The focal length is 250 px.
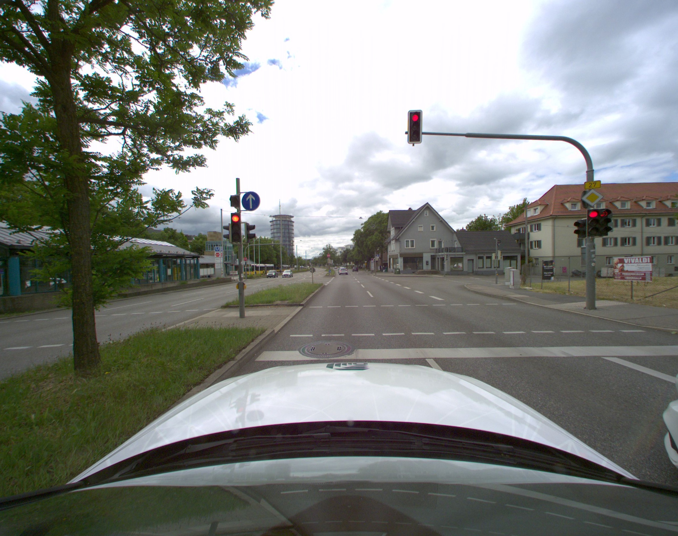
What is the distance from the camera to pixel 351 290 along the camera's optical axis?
53.7 feet

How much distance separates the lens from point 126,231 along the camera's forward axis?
347 centimetres

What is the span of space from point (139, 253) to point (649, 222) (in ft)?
204

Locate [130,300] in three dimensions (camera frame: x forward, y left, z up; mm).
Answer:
(16082, 13508, -2120)

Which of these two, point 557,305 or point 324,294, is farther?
point 324,294

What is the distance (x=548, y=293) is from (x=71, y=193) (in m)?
15.6

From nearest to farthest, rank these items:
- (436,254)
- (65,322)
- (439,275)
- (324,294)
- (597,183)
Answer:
1. (597,183)
2. (65,322)
3. (324,294)
4. (439,275)
5. (436,254)

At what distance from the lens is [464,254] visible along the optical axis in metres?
39.3

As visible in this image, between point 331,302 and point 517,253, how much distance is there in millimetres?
39685

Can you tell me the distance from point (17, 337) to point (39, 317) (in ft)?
17.7

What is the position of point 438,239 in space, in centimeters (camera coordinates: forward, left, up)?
(4364, -1620, 460)

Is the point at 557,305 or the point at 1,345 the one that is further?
the point at 557,305

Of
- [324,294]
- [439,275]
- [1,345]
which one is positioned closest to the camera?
[1,345]

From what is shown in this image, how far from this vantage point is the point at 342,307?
379 inches

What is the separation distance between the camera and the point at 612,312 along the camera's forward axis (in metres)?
7.61

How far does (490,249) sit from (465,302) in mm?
34262

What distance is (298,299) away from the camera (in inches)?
405

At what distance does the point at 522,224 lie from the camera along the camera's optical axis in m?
46.1

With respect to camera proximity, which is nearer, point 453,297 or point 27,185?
point 27,185

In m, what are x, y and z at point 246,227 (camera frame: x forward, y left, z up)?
(7.66, 2.96, 1.17)

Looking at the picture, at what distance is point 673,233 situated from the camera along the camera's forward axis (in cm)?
3954

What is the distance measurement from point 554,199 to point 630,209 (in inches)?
420

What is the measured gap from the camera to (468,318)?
7.33 meters
